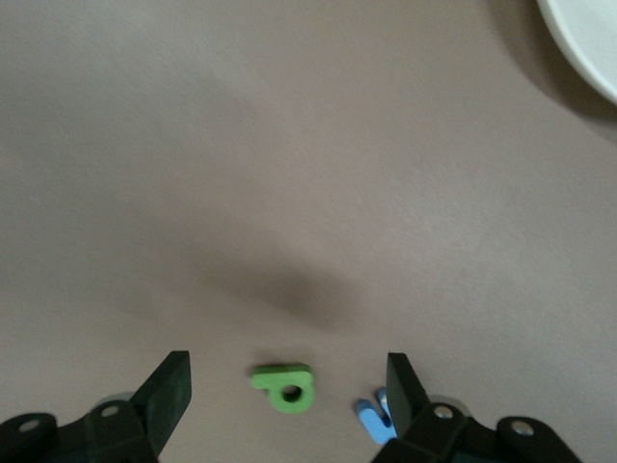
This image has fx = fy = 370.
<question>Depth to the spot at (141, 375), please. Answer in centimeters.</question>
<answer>20.1 cm</answer>
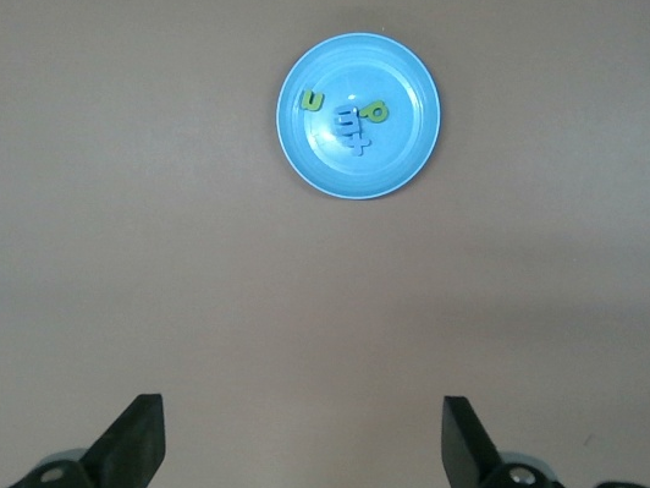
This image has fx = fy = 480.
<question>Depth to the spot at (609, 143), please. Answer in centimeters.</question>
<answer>58.0 cm</answer>
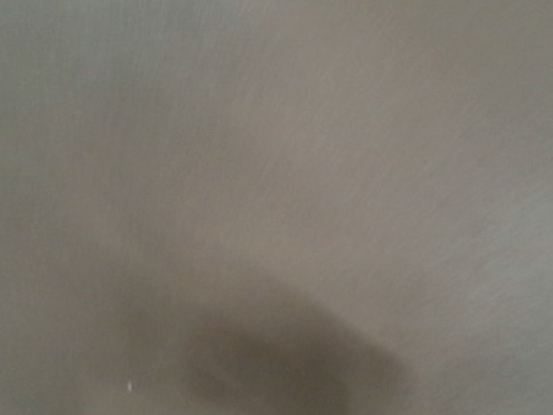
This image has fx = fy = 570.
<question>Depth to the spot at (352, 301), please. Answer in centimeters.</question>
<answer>15.7 cm</answer>
